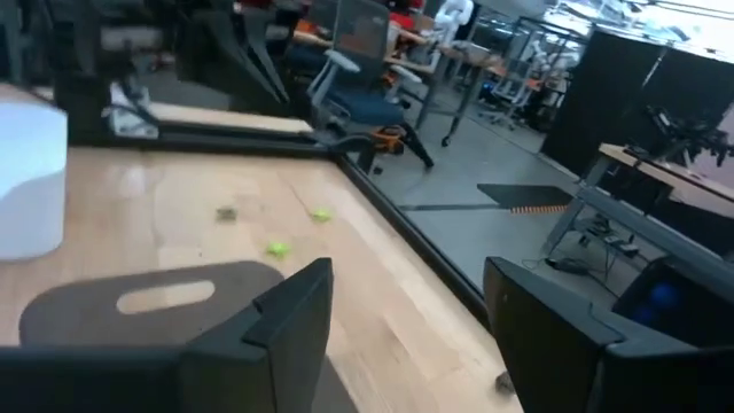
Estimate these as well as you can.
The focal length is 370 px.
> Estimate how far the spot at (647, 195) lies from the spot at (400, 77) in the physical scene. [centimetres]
222
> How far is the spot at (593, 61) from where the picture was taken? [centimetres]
435
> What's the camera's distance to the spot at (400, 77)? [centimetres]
292
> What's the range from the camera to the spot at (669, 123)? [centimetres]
259
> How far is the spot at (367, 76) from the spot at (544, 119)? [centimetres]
392
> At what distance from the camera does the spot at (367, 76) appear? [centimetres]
258
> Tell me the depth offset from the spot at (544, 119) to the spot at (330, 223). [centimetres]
-498
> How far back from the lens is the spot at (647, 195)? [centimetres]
300
